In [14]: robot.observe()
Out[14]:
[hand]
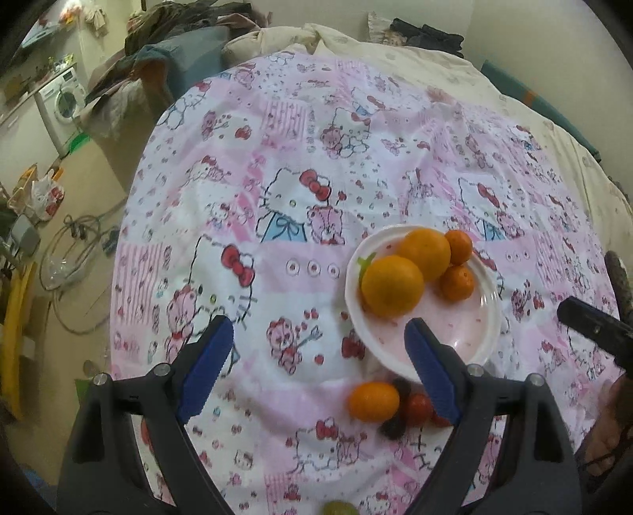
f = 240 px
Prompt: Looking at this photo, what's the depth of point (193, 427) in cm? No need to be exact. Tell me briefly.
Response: Looks like 15cm.

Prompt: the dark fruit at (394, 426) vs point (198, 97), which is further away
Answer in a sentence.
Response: That's point (198, 97).

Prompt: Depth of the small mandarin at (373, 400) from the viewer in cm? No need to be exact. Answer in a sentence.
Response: That's 17cm.

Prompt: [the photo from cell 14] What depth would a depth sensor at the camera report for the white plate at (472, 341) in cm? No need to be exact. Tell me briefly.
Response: About 23cm from the camera.

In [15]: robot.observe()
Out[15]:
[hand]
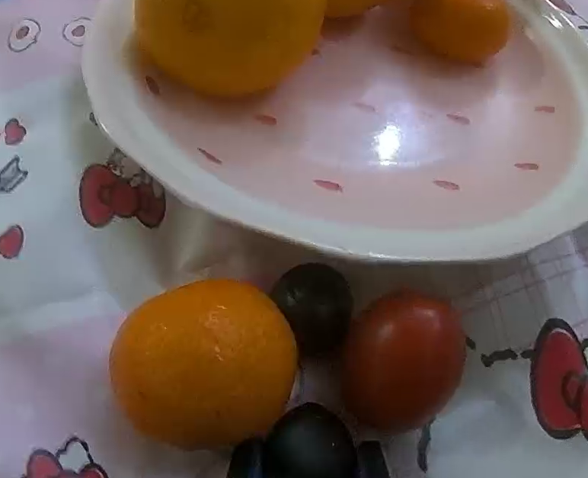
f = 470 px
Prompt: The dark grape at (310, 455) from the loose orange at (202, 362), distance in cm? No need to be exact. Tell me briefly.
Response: approx 4cm

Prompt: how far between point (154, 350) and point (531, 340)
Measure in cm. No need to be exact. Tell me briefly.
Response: Somewhere around 11cm.

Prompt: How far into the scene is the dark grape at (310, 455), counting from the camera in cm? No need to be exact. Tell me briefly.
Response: Roughly 10cm from the viewpoint.

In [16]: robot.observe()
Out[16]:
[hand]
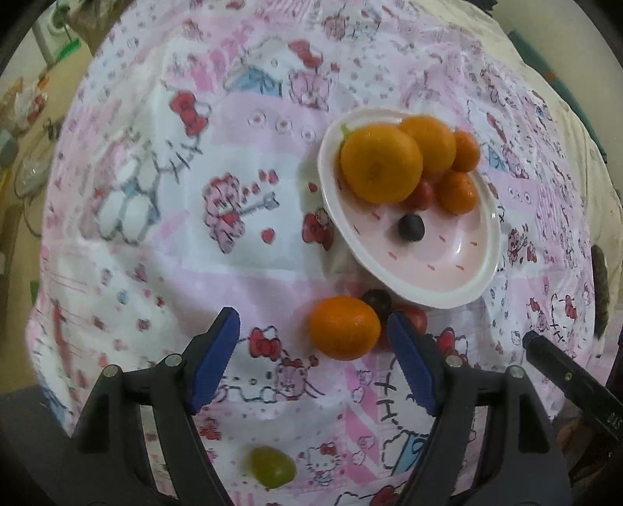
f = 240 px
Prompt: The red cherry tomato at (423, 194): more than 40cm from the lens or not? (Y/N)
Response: N.

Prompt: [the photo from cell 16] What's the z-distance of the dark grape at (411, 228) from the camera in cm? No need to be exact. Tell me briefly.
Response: Looks like 18cm.

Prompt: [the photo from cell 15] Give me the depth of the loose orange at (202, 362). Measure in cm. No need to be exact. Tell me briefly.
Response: Somewhere near 9cm.

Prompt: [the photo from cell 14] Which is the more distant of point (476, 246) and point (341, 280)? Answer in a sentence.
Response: Point (476, 246), it's more distant.

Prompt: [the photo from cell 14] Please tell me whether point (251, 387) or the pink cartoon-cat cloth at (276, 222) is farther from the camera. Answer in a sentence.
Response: It's the pink cartoon-cat cloth at (276, 222).

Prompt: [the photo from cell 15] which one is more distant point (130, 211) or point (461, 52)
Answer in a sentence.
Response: Point (461, 52) is more distant.

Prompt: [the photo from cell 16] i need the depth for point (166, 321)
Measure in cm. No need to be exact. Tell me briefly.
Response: 12cm, roughly.

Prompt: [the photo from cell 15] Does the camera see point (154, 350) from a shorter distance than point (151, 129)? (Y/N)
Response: Y.

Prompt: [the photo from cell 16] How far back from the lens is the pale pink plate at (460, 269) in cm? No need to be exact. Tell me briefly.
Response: Close to 19cm.

